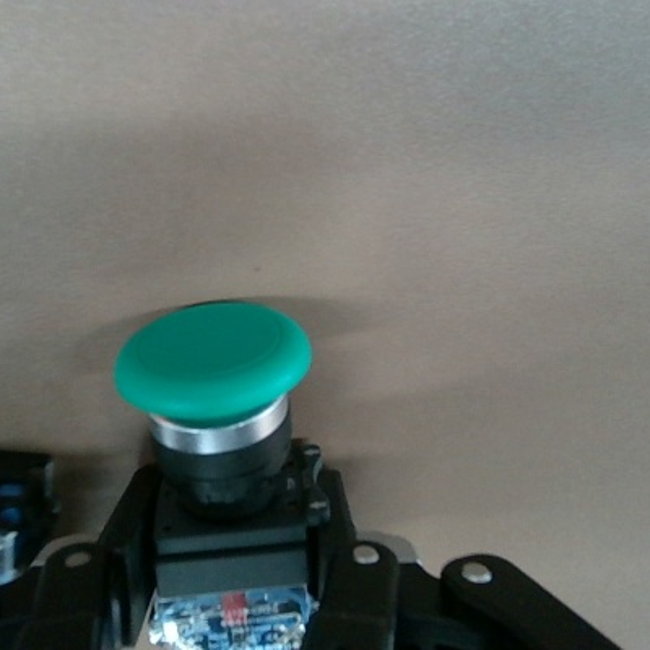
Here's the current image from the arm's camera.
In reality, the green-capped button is 39 millimeters wide.
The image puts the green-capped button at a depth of 124 millimeters.
